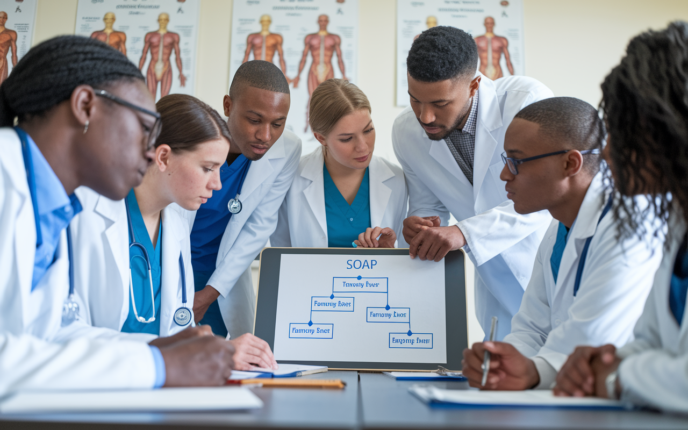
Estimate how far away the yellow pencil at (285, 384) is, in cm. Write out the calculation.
Edges: (226, 381), (345, 384)
Physical span across the line of sight: about 23.7 cm
Span in pixels = sqrt((345 - 226)^2 + (384 - 381)^2) = 119 px
Focal length: about 480 px
Depth = focal length * physical span / span in pixels = 480 * 23.7 / 119 = 95.6 cm
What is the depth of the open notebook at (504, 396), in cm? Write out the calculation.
Edges: (413, 395), (622, 402)
Physical span across the line of sight: about 31.1 cm
Span in pixels = sqrt((622 - 413)^2 + (402 - 395)^2) = 209 px
Depth = focal length * physical span / span in pixels = 480 * 31.1 / 209 = 71.4 cm
